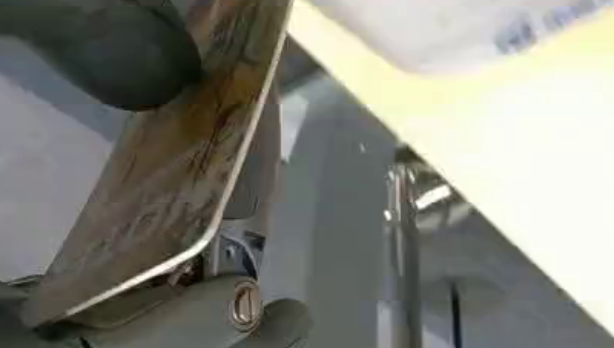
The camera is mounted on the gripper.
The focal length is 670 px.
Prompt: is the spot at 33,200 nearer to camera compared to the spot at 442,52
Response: no

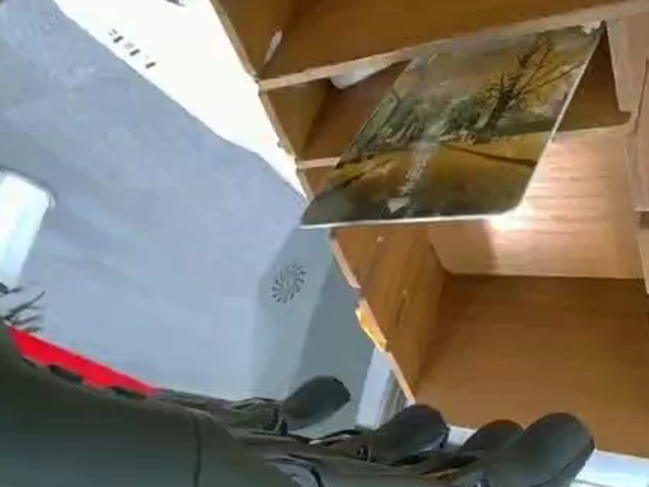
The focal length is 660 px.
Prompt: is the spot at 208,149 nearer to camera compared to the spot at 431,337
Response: no

